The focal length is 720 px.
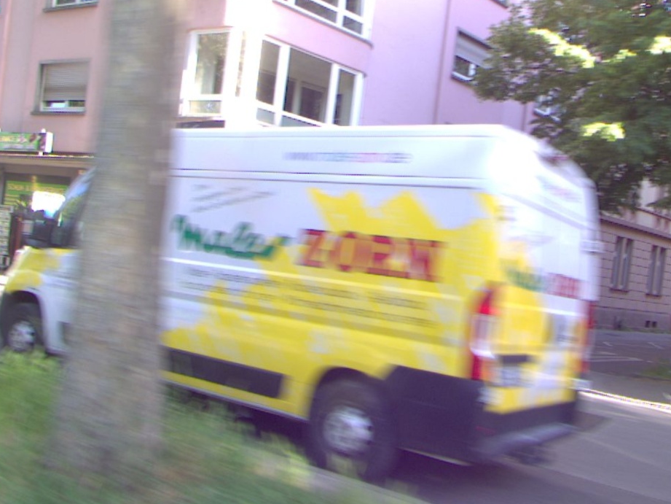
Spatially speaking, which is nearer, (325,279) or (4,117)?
(325,279)

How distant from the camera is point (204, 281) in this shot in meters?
5.84

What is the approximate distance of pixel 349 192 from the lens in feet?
16.9

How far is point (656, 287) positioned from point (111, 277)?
3332 centimetres

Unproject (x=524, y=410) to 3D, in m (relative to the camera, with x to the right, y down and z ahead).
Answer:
(1.34, 1.08, 4.95)

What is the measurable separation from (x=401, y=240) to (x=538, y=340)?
1214 mm

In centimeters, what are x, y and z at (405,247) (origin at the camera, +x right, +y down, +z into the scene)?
(47, -3, 475)

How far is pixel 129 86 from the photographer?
364 centimetres

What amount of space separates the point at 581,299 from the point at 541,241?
968 millimetres

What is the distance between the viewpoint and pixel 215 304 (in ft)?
18.8

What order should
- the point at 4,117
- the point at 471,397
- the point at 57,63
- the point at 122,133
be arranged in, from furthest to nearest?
the point at 4,117, the point at 57,63, the point at 471,397, the point at 122,133

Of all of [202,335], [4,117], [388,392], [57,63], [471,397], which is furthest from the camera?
[4,117]

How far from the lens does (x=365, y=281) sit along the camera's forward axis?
4.92 m

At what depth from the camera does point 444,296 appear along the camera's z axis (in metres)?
4.54

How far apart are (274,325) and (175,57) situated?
7.18 ft

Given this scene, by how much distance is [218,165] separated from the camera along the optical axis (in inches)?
237

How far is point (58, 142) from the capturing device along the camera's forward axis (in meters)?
20.6

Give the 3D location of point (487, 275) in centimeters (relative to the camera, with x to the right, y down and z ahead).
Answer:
(94, 14, 439)

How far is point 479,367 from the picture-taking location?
4.38 m

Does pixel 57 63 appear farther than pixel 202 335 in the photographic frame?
Yes

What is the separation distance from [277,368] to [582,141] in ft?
31.9

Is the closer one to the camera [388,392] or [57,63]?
[388,392]

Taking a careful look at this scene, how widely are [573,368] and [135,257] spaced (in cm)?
360
